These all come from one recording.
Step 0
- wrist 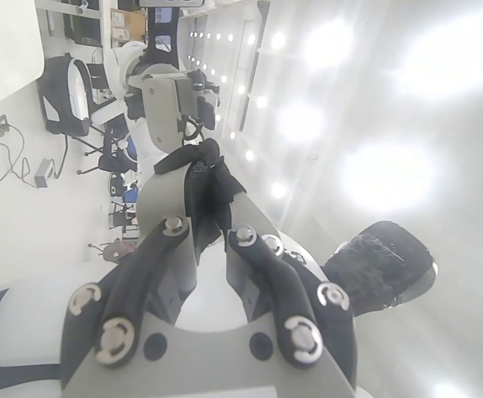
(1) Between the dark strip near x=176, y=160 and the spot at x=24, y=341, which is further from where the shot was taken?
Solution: the spot at x=24, y=341
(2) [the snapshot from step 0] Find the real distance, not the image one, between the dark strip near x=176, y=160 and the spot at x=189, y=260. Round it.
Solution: 5 cm
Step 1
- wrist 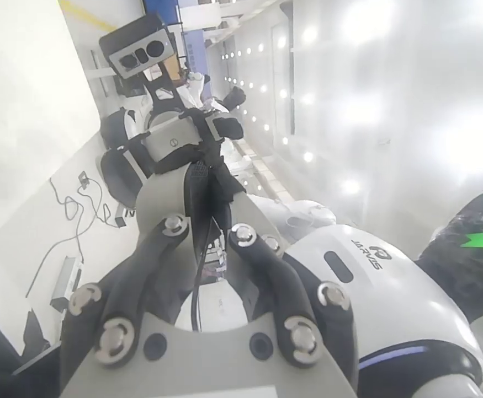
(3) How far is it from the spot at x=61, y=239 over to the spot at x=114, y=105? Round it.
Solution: 184 cm
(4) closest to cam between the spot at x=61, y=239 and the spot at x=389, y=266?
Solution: the spot at x=389, y=266
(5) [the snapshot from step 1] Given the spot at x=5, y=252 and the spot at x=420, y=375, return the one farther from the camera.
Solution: the spot at x=5, y=252
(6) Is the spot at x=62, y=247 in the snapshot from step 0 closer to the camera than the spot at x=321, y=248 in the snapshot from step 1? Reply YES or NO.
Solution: NO
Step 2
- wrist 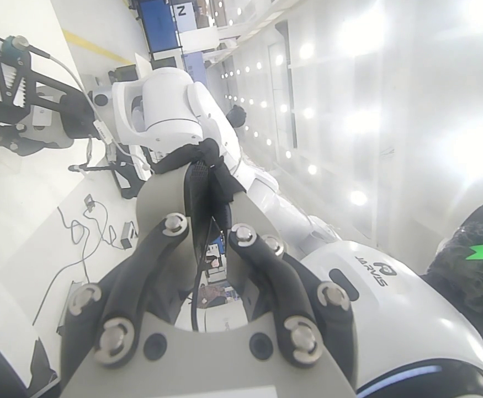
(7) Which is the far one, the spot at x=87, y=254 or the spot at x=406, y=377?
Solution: the spot at x=87, y=254
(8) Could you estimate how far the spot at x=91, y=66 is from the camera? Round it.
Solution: 229 cm
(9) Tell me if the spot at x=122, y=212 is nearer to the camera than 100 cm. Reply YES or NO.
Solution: NO
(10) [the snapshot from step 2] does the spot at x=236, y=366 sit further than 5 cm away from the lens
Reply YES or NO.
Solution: YES
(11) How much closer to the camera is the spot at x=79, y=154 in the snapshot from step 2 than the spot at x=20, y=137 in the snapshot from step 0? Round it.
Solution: 105 cm
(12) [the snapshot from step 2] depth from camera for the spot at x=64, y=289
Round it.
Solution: 139 cm
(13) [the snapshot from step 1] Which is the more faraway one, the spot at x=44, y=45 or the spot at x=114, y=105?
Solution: the spot at x=114, y=105
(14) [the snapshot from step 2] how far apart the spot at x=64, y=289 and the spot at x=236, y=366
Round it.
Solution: 175 cm
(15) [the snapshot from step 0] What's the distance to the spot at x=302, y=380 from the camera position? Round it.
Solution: 6 cm
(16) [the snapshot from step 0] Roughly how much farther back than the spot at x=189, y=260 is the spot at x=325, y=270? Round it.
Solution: 56 cm
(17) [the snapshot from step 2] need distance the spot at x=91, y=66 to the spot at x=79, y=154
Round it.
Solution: 249 cm
